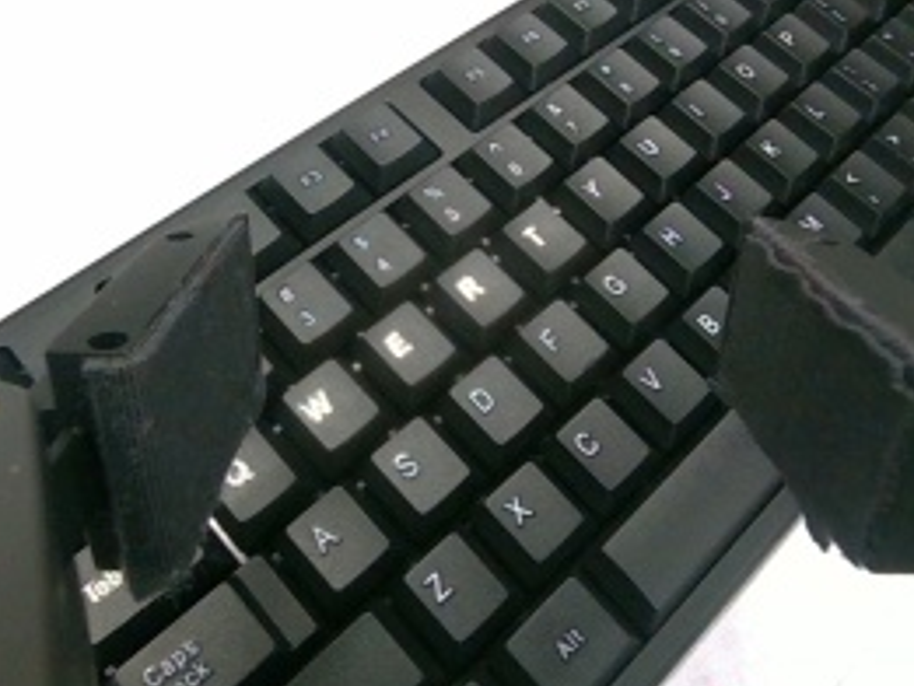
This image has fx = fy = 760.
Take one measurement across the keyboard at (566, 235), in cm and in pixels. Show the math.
Physical span ≈ 13.1 cm
Edges: (448, 46), (766, 553)
Apparent span = √((766 - 448)² + (553 - 46)²) = 598 px
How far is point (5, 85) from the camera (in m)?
0.19
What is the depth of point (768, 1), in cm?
19.5
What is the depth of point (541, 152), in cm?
16.6
